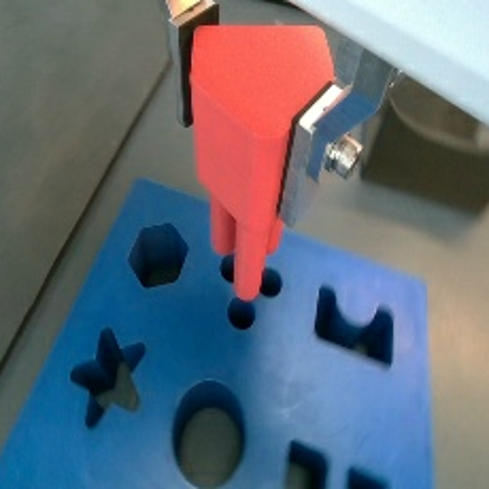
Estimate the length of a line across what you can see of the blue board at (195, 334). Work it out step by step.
Actual size ≈ 23.7 cm
Endpoints: (60, 334), (426, 334)
Size in the image = 426 - 60 = 366 px
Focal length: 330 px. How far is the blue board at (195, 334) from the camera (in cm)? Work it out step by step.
Distance from the camera = focal length * actual size / size in the image = 330 * 23.7 / 366 = 21.4 cm
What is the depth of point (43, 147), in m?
0.290
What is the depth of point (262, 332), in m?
0.214
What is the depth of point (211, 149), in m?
0.136
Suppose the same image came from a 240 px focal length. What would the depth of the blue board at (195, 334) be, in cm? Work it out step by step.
Distance from the camera = focal length * actual size / size in the image = 240 * 23.7 / 366 = 15.5 cm
